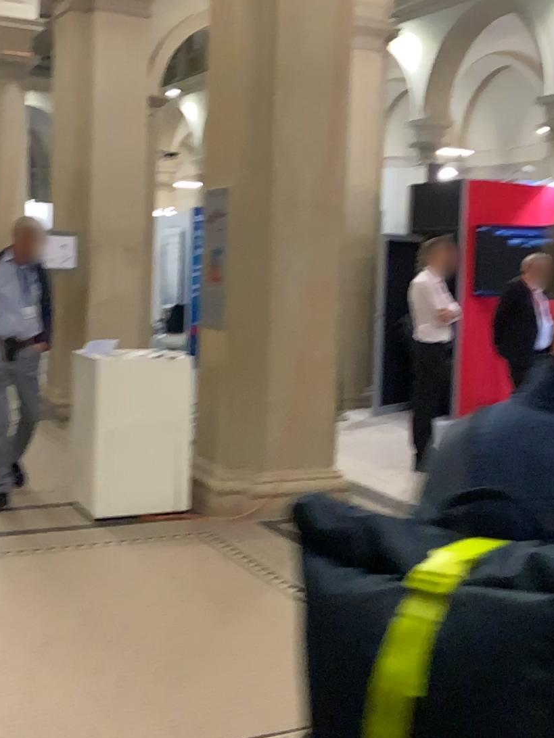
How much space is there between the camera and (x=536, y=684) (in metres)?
0.95

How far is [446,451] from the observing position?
1.25 meters

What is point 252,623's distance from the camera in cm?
487

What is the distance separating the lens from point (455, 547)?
1067 mm

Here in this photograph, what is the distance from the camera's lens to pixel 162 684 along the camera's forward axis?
13.7 feet

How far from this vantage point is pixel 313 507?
1181mm

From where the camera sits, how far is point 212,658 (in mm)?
4430
